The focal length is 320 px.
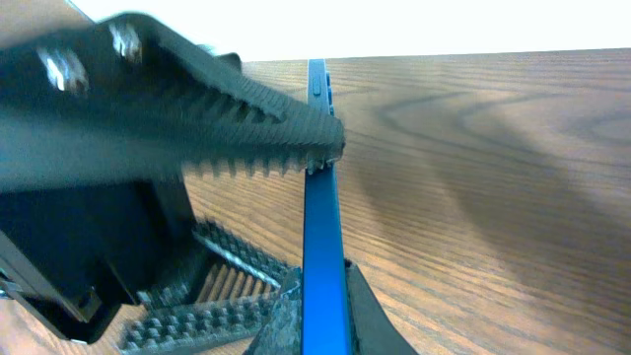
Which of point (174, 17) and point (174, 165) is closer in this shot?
point (174, 165)

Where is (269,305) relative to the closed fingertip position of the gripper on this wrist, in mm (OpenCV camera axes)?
(-17, 17, 32)

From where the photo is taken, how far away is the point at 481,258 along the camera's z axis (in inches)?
10.62

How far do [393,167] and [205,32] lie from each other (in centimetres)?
43.4

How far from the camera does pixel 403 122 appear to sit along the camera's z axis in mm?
378

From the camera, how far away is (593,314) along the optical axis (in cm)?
22.3

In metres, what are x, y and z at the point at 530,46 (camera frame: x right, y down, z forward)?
(0.244, -0.144, 0.353)

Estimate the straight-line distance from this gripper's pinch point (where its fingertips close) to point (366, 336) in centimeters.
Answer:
3.9

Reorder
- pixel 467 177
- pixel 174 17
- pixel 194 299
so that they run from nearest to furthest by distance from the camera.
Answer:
1. pixel 194 299
2. pixel 467 177
3. pixel 174 17

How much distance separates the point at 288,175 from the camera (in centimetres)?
40.9

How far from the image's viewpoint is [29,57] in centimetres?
6.4

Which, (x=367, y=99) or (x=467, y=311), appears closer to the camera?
(x=467, y=311)

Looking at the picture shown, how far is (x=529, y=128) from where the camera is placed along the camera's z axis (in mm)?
311

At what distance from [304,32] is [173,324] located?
44.9 cm

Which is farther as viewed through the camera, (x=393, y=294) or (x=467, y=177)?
(x=467, y=177)

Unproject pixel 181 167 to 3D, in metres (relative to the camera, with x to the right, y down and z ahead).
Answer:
(-0.028, -0.002, 0.069)

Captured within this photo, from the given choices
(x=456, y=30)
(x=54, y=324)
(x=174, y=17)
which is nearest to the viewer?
(x=54, y=324)

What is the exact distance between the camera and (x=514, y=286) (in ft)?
0.819

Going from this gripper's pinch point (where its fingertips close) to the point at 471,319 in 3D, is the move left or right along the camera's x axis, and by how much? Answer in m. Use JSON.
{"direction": "right", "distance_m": 0.125}

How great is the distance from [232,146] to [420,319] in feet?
0.837

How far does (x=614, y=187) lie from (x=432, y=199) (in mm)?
140

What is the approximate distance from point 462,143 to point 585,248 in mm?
137

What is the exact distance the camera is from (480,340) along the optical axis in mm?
240

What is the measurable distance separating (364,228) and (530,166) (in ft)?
0.540

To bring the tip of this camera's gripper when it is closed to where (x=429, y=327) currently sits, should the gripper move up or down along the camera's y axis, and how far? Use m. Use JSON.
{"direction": "down", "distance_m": 0.089}

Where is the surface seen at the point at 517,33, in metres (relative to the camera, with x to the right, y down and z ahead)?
(0.224, -0.156, 0.347)

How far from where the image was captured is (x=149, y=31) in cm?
9.2
